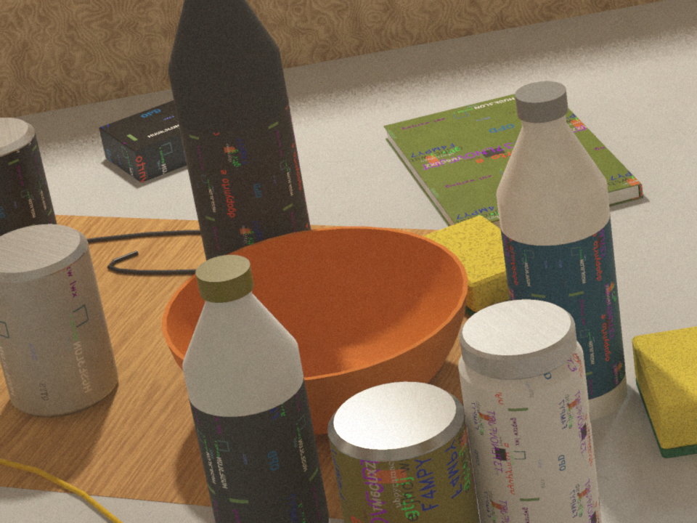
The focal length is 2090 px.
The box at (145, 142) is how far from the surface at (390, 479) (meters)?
0.66
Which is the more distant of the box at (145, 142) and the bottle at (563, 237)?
box
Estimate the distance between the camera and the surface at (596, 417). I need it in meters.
1.29
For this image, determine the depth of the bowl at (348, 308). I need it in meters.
1.41
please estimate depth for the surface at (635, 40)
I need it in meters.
1.80
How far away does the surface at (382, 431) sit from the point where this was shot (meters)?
1.11
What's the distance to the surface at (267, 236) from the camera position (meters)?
1.42
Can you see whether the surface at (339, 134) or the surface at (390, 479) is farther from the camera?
surface at (339, 134)
